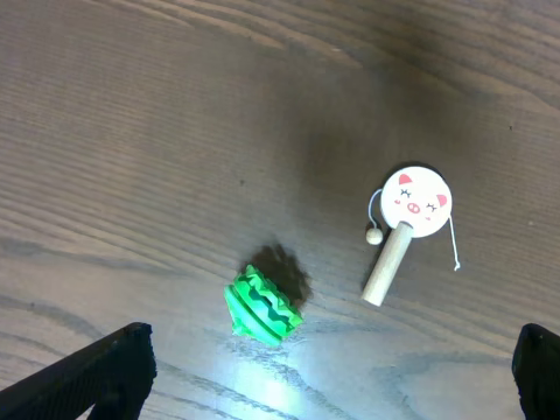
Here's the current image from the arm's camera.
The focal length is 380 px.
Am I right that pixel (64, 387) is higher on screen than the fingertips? No.
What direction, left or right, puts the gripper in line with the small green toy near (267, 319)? Pretty sure it's left.
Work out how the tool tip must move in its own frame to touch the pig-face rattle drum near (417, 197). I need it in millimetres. The hand-frame displacement from the fingertips to the pig-face rattle drum near (417, 197) is 63 millimetres right, 38 millimetres down and 174 millimetres forward.
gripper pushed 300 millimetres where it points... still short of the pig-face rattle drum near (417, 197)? no
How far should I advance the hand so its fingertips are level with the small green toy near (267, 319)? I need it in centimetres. Roughly 10.4 centimetres.
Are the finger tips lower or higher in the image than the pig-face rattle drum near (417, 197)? The finger tips are lower in the image.
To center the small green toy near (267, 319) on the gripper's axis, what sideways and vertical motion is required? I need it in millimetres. The sideways and vertical offset from the gripper's axis to the small green toy near (267, 319) is 36 millimetres left and 86 millimetres down.
